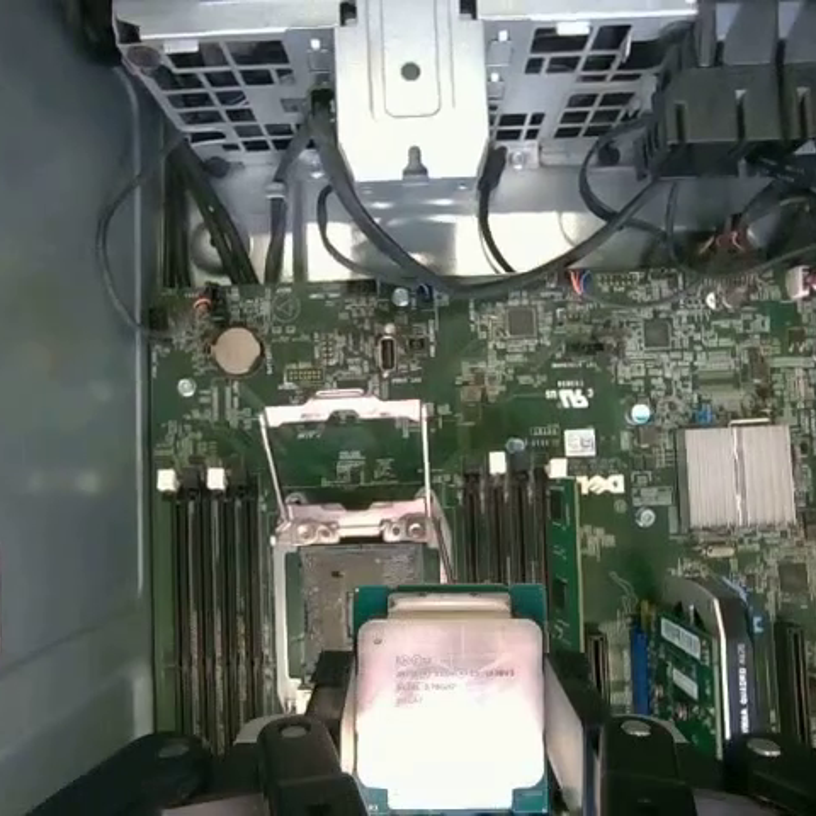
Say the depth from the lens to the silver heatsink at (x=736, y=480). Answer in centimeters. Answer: 27.5
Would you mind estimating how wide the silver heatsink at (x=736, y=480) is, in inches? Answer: 1.8
